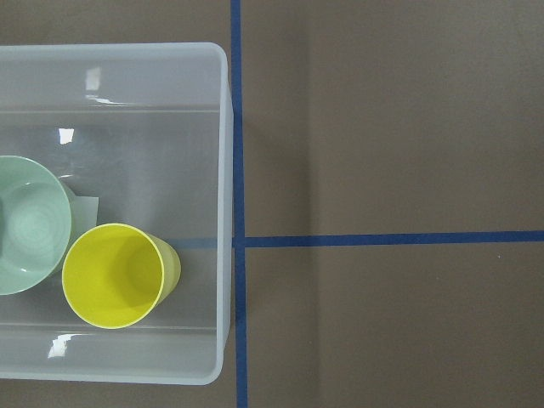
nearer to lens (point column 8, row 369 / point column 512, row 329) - point column 8, row 369
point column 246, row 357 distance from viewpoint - 0.355 meters
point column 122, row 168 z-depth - 0.378 meters
